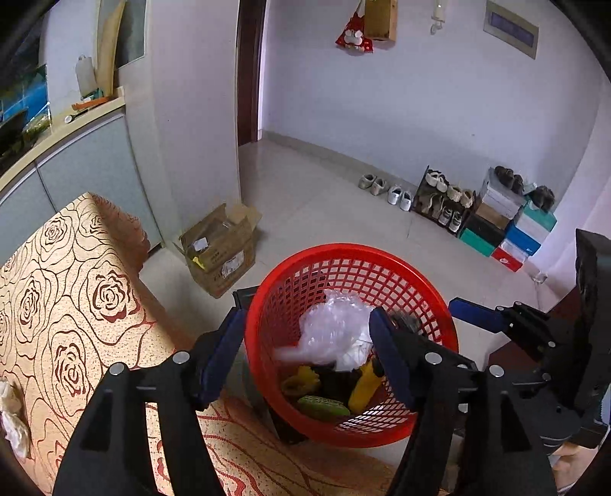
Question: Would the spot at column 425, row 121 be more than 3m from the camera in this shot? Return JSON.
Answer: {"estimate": false}

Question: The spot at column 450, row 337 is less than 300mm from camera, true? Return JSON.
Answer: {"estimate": true}

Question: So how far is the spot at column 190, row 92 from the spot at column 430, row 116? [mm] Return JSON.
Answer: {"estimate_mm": 1419}

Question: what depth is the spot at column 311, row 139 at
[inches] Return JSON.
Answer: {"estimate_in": 72.2}

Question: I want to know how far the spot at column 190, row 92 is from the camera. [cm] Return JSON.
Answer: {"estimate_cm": 50.6}

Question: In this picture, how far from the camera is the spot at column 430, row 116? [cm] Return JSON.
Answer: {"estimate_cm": 119.7}

